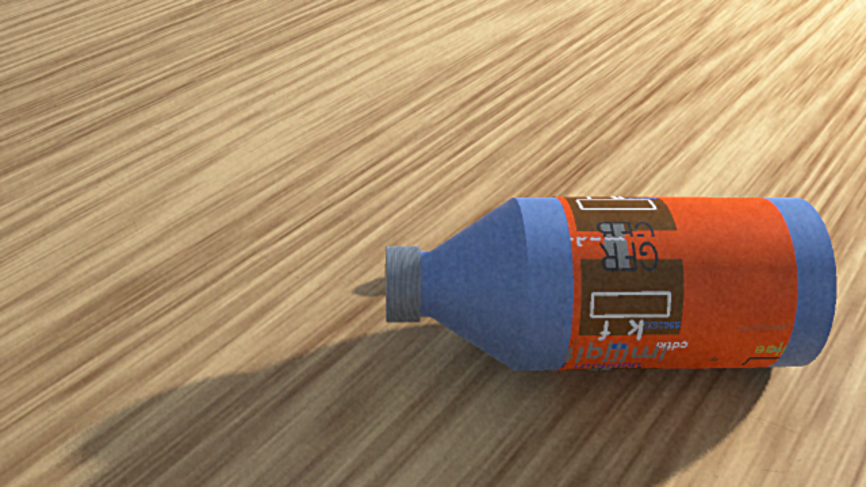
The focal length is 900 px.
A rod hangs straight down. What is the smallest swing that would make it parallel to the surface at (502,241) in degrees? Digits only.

53

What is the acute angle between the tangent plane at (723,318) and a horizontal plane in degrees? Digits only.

74

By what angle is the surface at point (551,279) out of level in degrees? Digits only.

47

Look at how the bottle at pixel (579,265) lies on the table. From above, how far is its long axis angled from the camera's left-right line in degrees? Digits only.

4

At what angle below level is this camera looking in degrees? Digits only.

37

